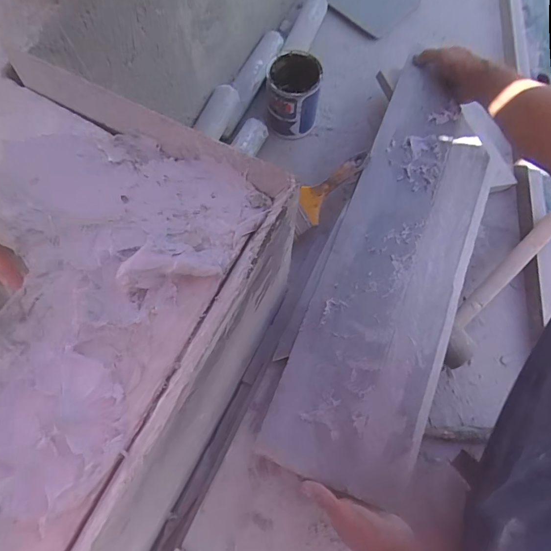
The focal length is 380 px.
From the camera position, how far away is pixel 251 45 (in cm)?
77.5

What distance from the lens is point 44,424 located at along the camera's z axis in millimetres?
260

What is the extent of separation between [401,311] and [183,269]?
1.291 feet

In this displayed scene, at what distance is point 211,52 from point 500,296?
66.6 cm

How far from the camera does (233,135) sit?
78.2 centimetres

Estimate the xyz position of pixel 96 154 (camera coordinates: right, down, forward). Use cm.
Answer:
(-15.4, -10.4, 33.0)

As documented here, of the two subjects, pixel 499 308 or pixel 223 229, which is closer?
pixel 223 229

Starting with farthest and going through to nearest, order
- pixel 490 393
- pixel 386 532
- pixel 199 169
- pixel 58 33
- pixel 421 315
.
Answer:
pixel 490 393 → pixel 421 315 → pixel 386 532 → pixel 58 33 → pixel 199 169

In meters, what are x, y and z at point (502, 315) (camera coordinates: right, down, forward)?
(0.403, 0.071, 0.683)

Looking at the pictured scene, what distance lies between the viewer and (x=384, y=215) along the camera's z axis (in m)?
0.611

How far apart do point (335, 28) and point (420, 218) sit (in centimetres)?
52.4

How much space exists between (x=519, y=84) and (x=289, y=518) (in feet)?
2.283

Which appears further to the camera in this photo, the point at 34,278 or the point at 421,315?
the point at 421,315

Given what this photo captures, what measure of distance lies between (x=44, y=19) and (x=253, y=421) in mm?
526

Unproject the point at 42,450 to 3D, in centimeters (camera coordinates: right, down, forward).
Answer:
(-15.5, 11.7, 25.6)

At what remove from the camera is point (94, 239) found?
0.305m

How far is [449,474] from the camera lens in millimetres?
610

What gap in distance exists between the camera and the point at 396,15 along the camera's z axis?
3.000 ft

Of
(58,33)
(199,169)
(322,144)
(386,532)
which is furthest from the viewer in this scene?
(322,144)

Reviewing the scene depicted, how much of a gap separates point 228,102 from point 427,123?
1.223ft

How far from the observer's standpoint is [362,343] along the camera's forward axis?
556 millimetres

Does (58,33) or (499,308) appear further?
(499,308)

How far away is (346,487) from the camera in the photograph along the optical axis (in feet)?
1.659
